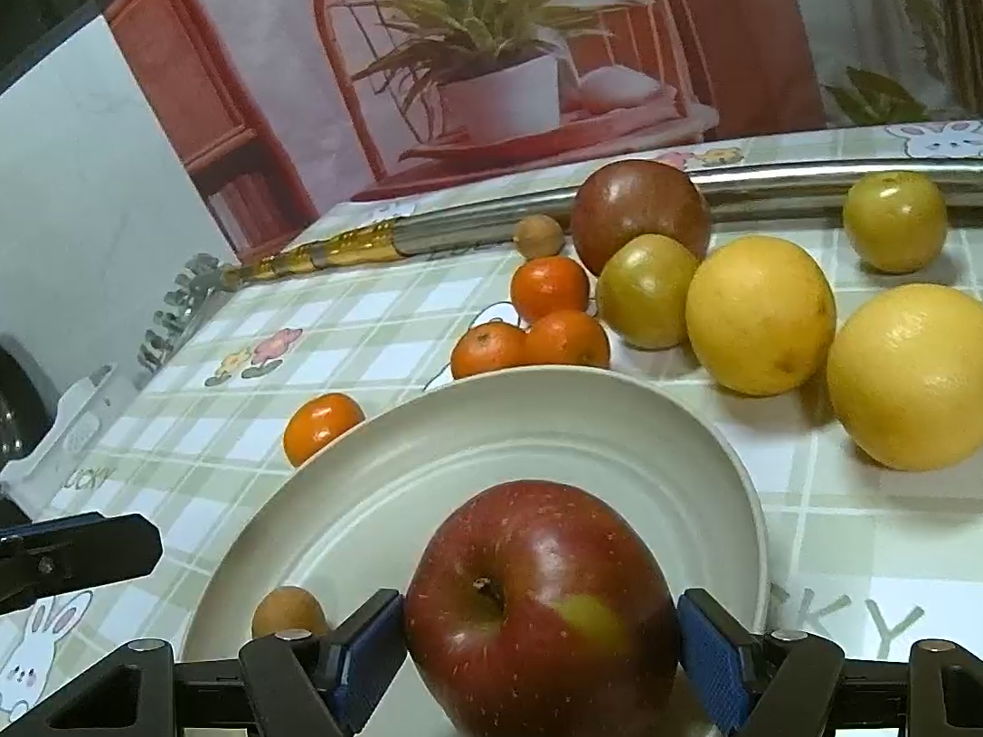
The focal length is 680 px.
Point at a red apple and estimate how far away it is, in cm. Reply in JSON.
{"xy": [540, 627], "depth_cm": 11.3}
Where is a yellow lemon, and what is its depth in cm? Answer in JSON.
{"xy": [922, 365], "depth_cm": 16.1}
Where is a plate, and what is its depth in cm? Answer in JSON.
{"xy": [344, 529], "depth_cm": 25.5}
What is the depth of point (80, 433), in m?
1.026
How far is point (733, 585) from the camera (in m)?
0.165
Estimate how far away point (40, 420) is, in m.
1.197
